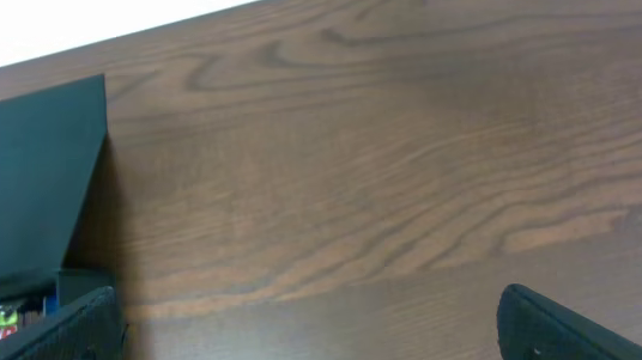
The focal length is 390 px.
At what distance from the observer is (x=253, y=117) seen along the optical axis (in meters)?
0.429

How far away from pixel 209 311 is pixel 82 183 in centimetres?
18.5

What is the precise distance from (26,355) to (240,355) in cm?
32.9

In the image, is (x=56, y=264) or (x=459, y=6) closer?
(x=56, y=264)

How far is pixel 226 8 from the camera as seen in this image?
0.471 meters

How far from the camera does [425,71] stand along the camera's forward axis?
424 mm

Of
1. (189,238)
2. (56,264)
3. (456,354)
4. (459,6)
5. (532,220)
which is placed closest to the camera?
(56,264)

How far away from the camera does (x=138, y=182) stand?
1.382 feet

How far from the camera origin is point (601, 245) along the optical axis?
1.191ft

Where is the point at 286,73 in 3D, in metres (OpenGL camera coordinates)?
(-0.039, 0.121, -0.439)

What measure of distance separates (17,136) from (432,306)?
0.504m

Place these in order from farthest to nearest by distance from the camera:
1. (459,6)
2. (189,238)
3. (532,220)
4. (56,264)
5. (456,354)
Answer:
(459,6), (189,238), (532,220), (456,354), (56,264)

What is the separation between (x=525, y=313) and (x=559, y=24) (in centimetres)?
44.8

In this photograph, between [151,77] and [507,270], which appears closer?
[507,270]

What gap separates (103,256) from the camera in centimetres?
40.4

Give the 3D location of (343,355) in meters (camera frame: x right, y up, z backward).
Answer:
(0.020, -0.161, -0.358)

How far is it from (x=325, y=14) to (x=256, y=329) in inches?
13.93

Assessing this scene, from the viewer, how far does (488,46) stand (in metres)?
0.425

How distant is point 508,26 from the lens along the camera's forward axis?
16.88 inches

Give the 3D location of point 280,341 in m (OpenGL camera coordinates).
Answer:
(-0.038, -0.152, -0.366)

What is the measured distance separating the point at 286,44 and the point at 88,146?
0.840 ft

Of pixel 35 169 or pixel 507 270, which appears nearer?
pixel 507 270

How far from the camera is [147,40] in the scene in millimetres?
470
